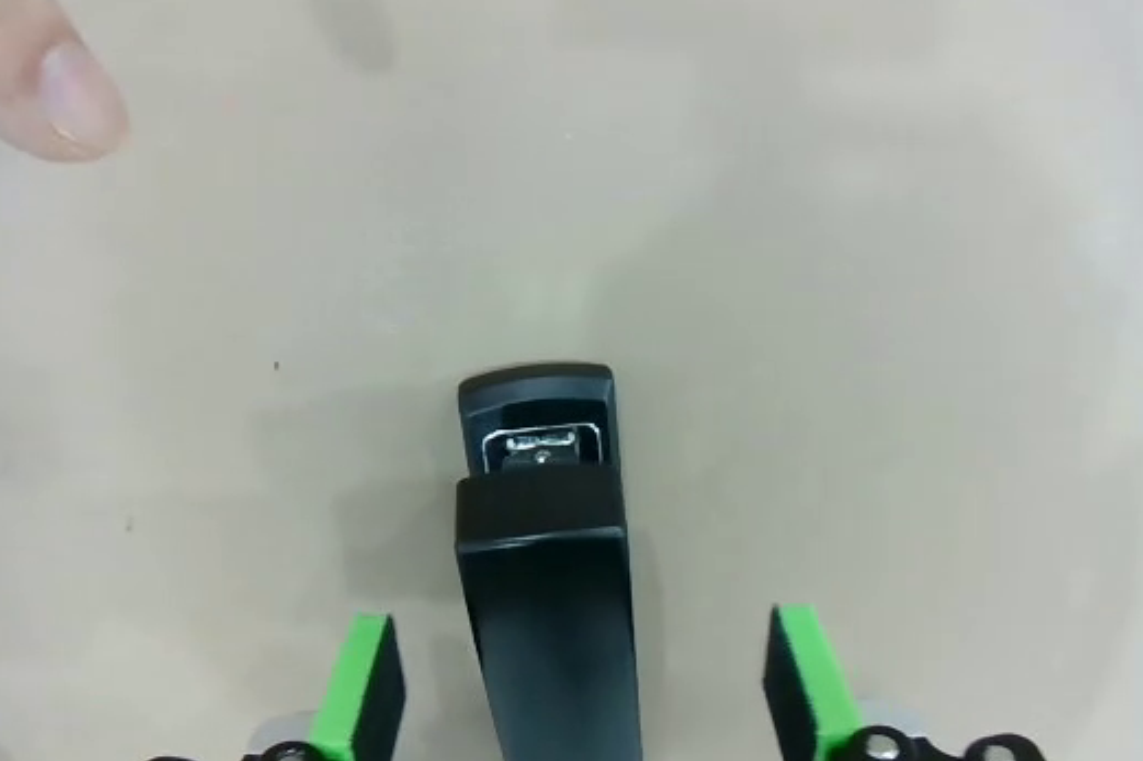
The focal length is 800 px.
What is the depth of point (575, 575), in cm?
12.3
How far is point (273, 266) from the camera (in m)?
0.155
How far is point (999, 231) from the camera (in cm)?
15.8
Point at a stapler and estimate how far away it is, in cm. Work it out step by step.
Pixel: (547, 639)
Opposite edges: (471, 620), (633, 608)
Span in pixels = √((633 − 471)² + (620 − 608)²) = 162 px
Real span ≈ 2.6 cm
Distance = focal length × real span / span in pixels = 800 × 2.6 / 162 = 12.8 cm
